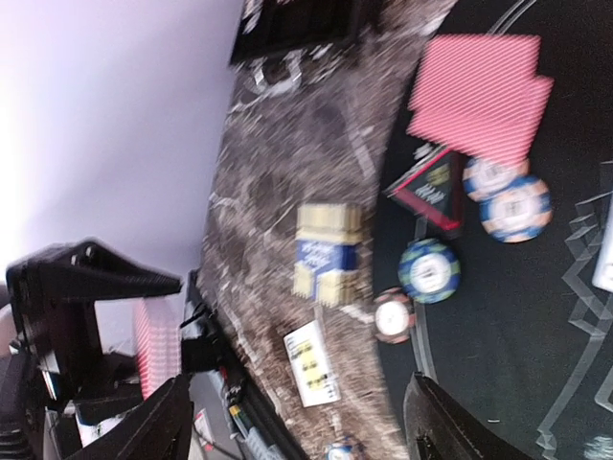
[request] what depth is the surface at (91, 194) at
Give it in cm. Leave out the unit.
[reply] 51
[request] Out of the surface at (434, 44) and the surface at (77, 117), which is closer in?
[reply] surface at (434, 44)
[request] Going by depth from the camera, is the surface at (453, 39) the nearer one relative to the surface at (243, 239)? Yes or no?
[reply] Yes
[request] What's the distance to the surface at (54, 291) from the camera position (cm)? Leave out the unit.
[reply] 14
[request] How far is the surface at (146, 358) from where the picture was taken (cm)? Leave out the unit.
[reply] 15
